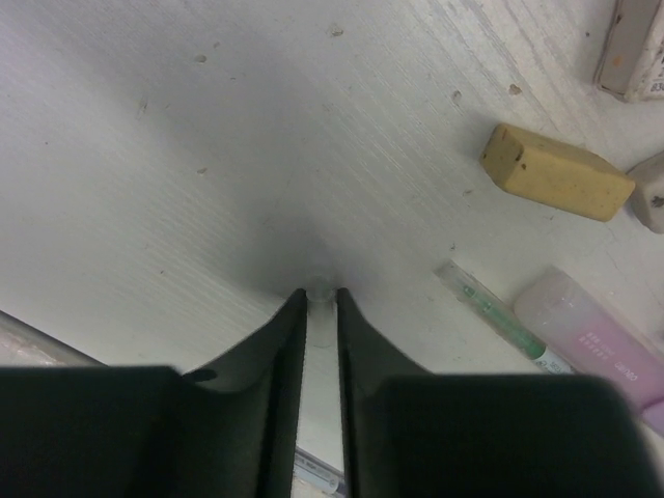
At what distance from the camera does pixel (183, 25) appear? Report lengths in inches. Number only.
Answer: 4.0
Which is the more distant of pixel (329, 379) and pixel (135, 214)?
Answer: pixel (329, 379)
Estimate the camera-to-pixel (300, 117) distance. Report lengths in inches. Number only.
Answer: 4.5
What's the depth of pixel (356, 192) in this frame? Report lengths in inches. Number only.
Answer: 5.0
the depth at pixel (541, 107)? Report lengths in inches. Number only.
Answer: 4.4
